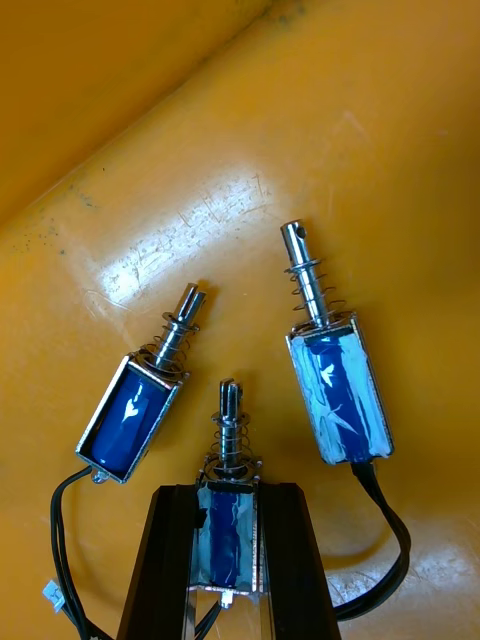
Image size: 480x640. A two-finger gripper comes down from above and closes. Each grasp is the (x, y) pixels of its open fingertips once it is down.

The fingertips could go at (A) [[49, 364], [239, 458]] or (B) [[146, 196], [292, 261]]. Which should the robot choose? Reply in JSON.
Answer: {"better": "A", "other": "misses"}

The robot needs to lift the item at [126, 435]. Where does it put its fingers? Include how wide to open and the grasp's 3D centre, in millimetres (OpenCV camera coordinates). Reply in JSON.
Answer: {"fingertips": [[95, 339], [219, 417]], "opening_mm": 39, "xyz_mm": [-19, 17, 102]}

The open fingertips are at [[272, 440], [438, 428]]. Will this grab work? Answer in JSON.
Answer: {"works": true}

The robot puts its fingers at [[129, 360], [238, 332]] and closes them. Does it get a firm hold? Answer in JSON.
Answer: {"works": false, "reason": "misses"}

